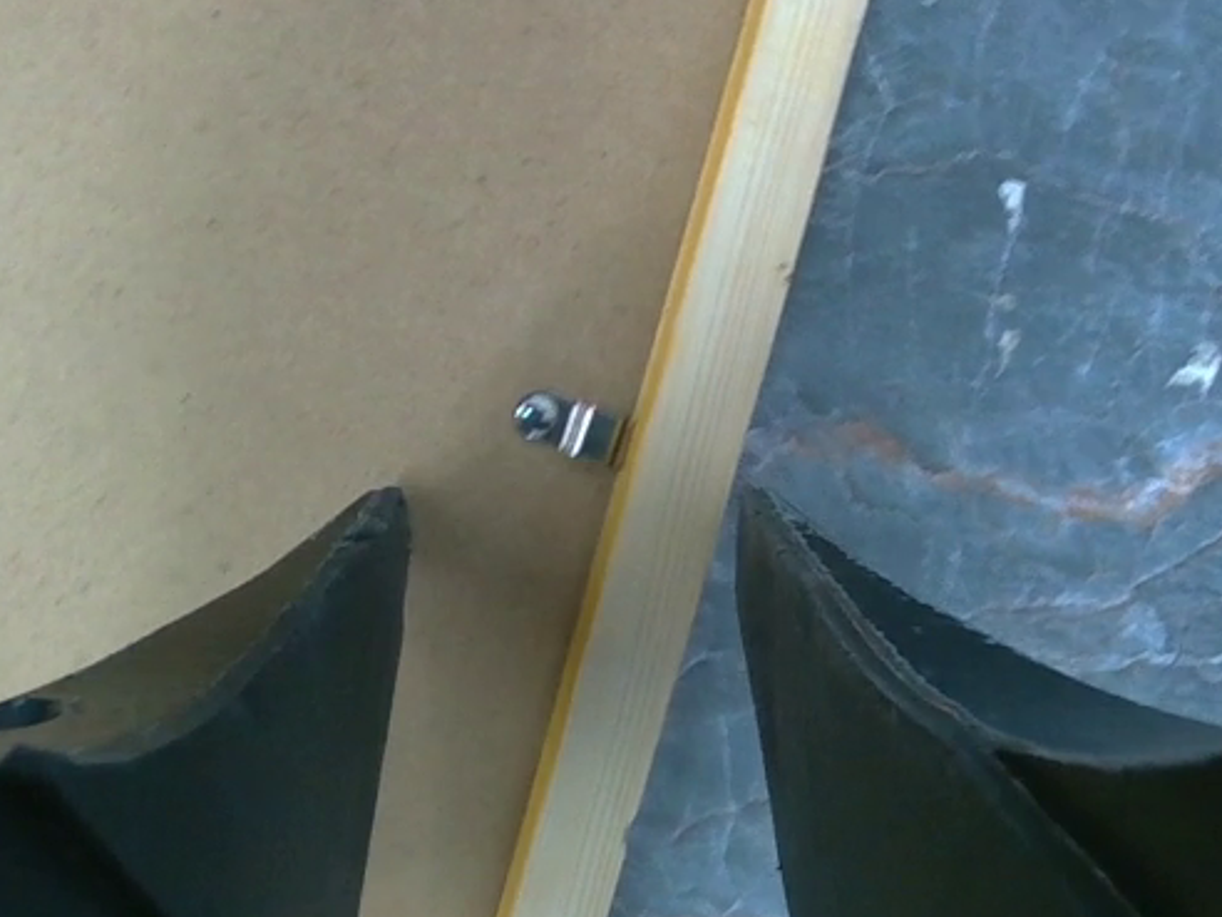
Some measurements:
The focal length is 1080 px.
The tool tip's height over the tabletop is 15 millimetres.
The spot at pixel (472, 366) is 0 millimetres above the tabletop.
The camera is 160 millimetres above the tabletop.
